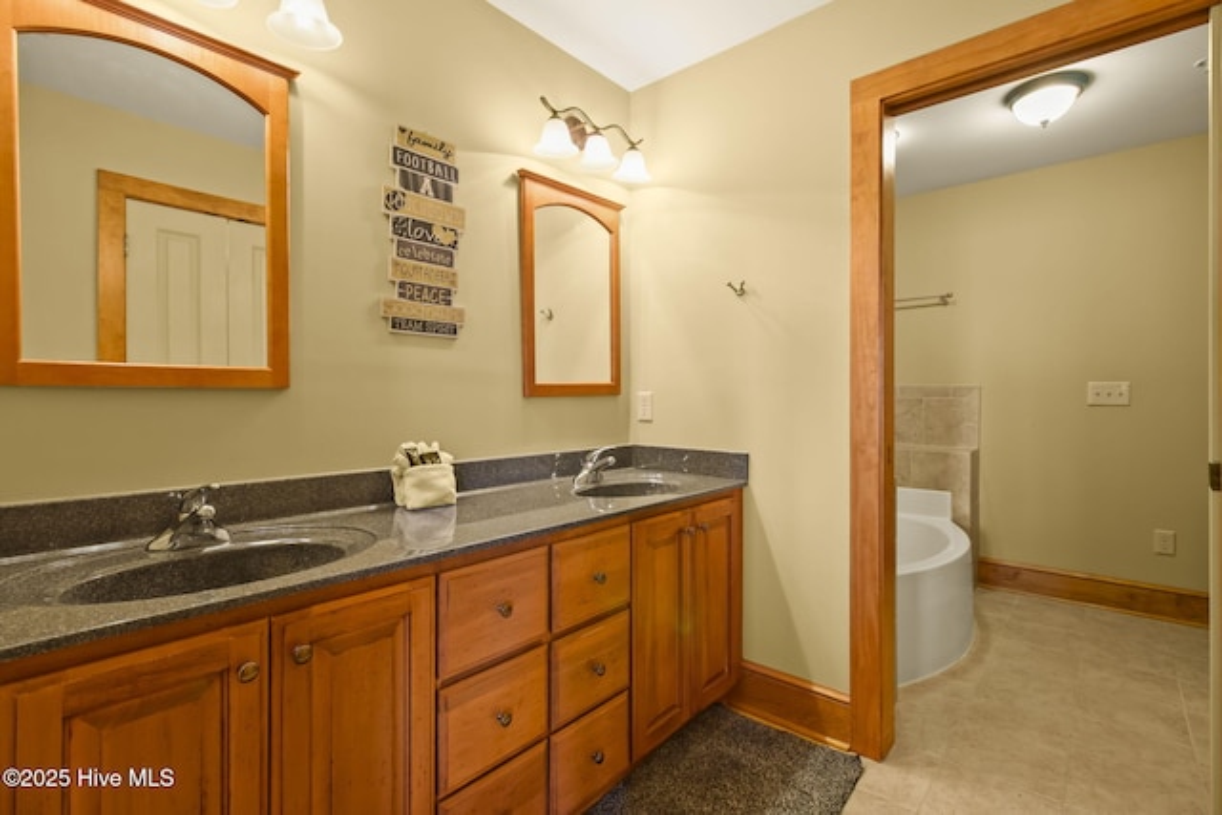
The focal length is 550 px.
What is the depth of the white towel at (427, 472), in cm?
159.1
